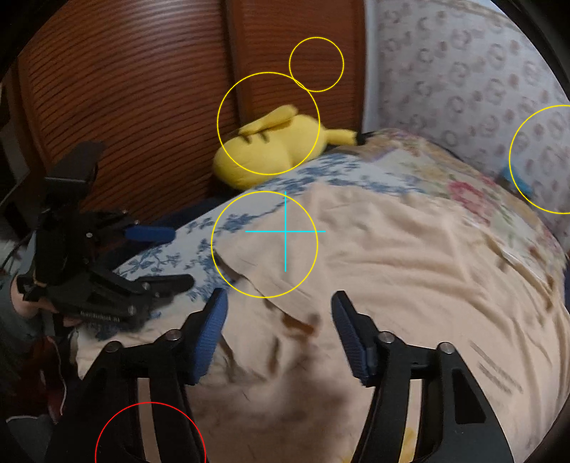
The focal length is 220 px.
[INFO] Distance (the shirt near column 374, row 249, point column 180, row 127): 67cm
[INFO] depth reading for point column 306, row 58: 65cm
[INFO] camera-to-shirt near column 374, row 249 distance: 19cm
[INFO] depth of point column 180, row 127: 59cm
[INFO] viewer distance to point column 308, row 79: 72cm
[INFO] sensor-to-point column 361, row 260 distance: 19cm
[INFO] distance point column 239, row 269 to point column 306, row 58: 88cm
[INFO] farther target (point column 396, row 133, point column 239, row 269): point column 396, row 133
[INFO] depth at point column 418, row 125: 146cm
